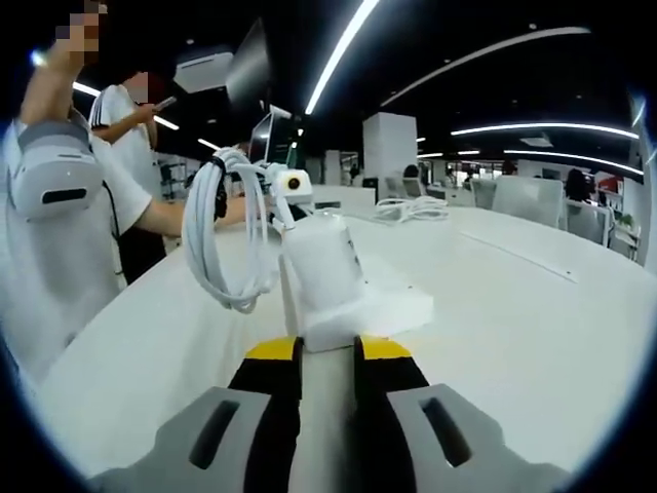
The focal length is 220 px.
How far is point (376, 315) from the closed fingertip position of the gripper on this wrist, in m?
0.02

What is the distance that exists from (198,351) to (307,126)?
6083mm

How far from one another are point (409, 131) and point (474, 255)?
5.24 m

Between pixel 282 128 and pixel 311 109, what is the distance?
3.33m

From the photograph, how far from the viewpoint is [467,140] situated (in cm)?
436.0

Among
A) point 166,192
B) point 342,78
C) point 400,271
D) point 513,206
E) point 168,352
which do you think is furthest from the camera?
point 166,192

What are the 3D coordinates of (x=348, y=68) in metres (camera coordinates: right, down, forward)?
(0.339, -2.973, 2.730)

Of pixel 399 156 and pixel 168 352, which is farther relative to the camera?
pixel 399 156

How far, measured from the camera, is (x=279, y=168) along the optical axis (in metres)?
0.41

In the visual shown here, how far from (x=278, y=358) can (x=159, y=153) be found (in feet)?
19.46

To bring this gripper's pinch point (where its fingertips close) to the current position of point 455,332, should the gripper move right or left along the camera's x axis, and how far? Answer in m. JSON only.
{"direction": "right", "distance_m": 0.085}

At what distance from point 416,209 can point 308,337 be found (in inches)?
20.27

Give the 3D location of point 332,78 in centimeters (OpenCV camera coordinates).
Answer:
(7.1, -305.1, 310.4)

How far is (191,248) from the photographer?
0.09 m

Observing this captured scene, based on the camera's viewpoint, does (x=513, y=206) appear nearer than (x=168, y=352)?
No

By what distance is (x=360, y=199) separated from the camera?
7.758 ft

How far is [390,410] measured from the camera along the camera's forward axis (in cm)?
5.1

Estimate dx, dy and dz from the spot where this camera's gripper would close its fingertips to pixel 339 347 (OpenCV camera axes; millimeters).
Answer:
(-4, 11, 4)

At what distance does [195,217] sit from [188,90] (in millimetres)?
3775

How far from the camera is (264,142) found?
852 mm

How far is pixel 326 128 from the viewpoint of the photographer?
5.29 metres

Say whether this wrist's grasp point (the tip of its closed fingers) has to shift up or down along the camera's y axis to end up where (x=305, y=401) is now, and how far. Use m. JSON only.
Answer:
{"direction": "down", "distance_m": 0.026}

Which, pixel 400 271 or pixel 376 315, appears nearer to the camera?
pixel 376 315

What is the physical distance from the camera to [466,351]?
0.373 ft

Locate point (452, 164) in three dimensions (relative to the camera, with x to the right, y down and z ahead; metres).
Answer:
(3.313, -2.182, 4.859)

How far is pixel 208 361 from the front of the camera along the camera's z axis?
116 millimetres

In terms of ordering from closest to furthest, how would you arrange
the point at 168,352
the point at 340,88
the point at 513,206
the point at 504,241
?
the point at 168,352, the point at 504,241, the point at 513,206, the point at 340,88
